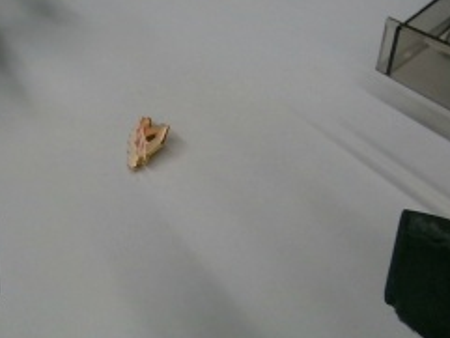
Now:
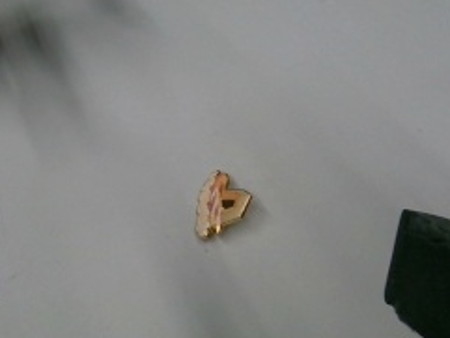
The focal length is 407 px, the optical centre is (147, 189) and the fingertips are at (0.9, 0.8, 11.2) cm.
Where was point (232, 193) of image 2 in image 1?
[153, 128]
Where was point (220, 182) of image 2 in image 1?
[144, 125]
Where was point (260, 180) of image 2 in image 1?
[177, 119]
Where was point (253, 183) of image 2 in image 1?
[170, 121]
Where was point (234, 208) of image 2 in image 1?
[155, 139]
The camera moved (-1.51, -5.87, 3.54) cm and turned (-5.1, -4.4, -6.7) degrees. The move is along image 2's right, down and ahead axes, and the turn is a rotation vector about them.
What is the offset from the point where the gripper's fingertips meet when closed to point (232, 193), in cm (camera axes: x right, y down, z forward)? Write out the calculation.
Match in image 1: (153, 128)
Lens distortion: small
With the camera's turn undone = (153, 128) rotated by (5.1, 4.4, 6.7) degrees = (194, 93)
Parallax in y = 93 - 193 = -100 px
Pixels from centre = 93 - 189 = -96 px
Depth = (focal length * move down - pixels from centre * move ahead) / parallax = (407 * (-5.87) - (-96) * 3.54) / (-100) = (-2389.09 - (-339.84)) / (-100) = -2049.25 / (-100) = 20.5 cm
Right of the camera = (x - centre x) * depth / focal length = (232 - 147) * 20.5 / 407 = 4.3 cm
Down from the camera = (y - centre y) * depth / focal length = (193 - 189) * 20.5 / 407 = 0.2 cm
Offset = (right, down, depth) - fingertips = (4.3, 0.2, 20.5) - (0.9, 0.8, 11.2) = (3.4, -0.6, 9.3) cm
Between the fingers? no
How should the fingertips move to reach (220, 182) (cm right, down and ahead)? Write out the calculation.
Match in image 1: (144, 125)
Lens distortion: small
With the camera's turn undone = (144, 125) rotated by (5.1, 4.4, 6.7) degrees = (185, 89)
Parallax in y = 89 - 182 = -93 px
Pixels from centre = 89 - 189 = -100 px
Depth = (focal length * move down - pixels from centre * move ahead) / parallax = (407 * (-5.87) - (-100) * 3.54) / (-93) = (-2389.09 - (-354)) / (-93) = -2035.09 / (-93) = 21.9 cm
Right of the camera = (x - centre x) * depth / focal length = (220 - 147) * 21.9 / 407 = 3.9 cm
Down from the camera = (y - centre y) * depth / focal length = (182 - 189) * 21.9 / 407 = -0.4 cm
Offset = (right, down, depth) - fingertips = (3.9, -0.4, 21.9) - (0.9, 0.8, 11.2) = (3.0, -1.2, 10.7) cm
Between the fingers? no
